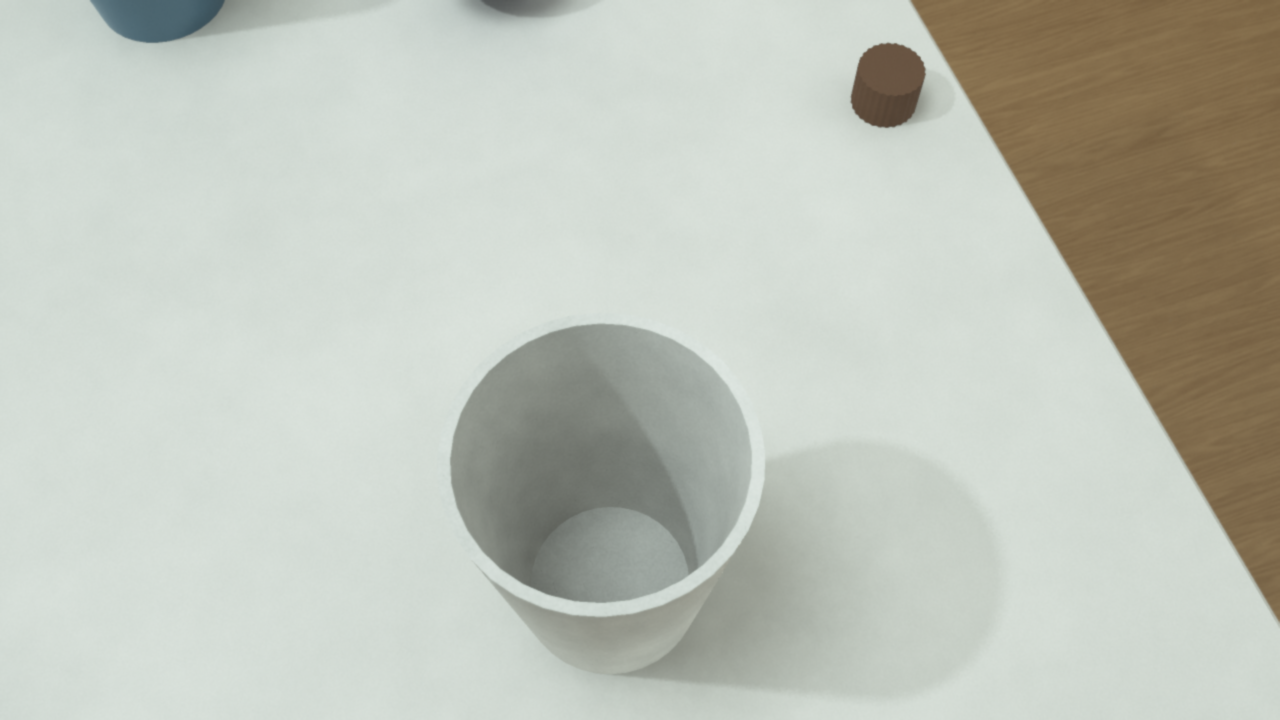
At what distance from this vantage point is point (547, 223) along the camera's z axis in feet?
1.453

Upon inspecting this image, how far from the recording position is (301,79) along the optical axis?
47.1 cm

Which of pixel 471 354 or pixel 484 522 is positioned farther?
pixel 471 354

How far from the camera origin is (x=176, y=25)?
18.64 inches

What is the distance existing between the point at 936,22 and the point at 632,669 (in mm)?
1129

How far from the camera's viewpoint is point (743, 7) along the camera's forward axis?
48.7 cm

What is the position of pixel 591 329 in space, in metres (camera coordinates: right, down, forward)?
(-0.012, -0.007, 0.314)

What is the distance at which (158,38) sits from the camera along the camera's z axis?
477 mm

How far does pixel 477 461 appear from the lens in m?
0.319

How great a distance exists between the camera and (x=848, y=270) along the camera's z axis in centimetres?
43.4

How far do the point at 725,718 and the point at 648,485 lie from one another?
0.227 ft

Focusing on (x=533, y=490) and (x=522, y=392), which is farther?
(x=533, y=490)

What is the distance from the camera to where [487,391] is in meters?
0.311

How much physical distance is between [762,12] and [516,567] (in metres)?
0.240

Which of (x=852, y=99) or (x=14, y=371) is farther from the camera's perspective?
(x=852, y=99)

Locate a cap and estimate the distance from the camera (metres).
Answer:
[887,85], 0.447 metres

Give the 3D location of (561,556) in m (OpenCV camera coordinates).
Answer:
(-0.023, 0.058, 0.384)

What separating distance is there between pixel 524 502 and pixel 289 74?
0.206 m
